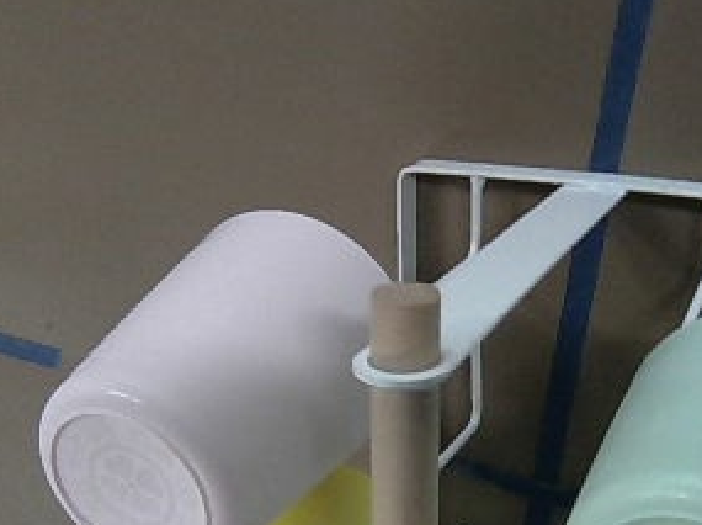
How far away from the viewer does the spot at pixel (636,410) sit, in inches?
10.1 inches

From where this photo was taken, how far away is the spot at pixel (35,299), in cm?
47.5 centimeters

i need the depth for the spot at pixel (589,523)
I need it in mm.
228 millimeters

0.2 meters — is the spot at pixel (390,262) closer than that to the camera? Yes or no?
no

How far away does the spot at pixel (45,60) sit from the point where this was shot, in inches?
17.4 inches

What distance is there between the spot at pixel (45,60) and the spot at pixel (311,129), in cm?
10.7 centimeters

